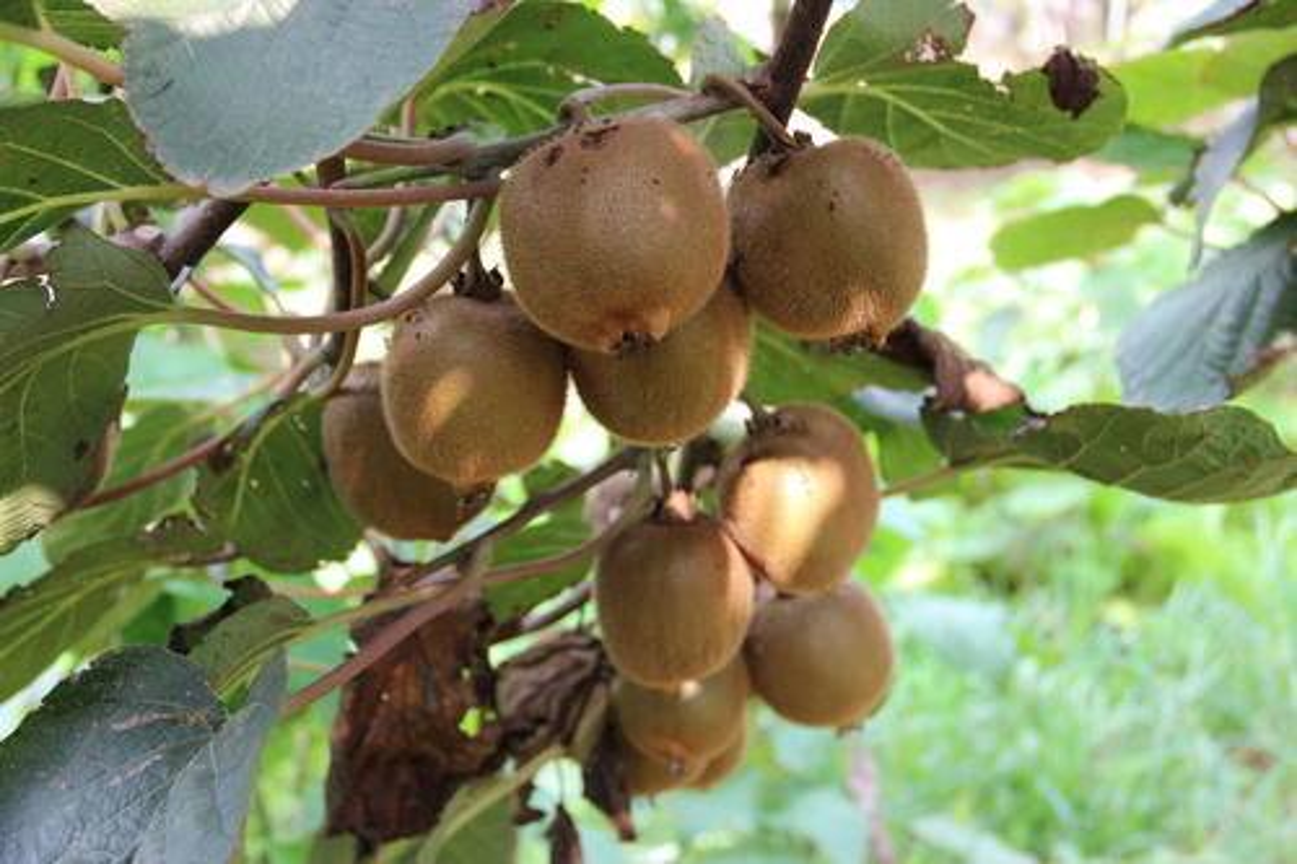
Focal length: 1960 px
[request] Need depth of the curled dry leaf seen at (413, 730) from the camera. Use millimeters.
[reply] ~594 millimeters
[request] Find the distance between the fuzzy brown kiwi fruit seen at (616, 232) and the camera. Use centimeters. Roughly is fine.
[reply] ~44 centimeters
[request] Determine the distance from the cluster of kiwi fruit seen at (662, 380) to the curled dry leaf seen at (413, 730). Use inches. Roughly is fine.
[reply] ~7 inches
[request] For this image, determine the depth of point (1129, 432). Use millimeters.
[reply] ~557 millimeters
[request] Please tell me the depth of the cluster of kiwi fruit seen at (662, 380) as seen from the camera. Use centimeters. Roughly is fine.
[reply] ~48 centimeters
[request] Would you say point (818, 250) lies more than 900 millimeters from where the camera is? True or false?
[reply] false
